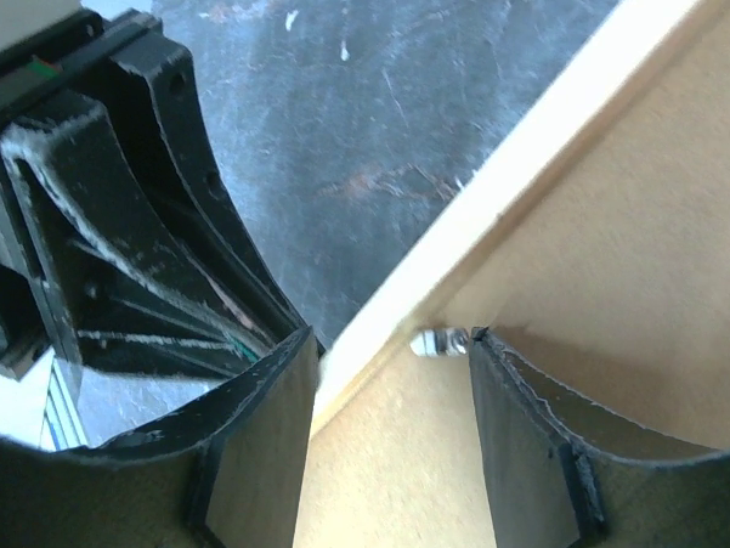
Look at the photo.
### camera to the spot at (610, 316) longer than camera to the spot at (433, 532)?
No

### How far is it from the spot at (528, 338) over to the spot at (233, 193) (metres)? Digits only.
0.19

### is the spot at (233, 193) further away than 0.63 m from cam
No

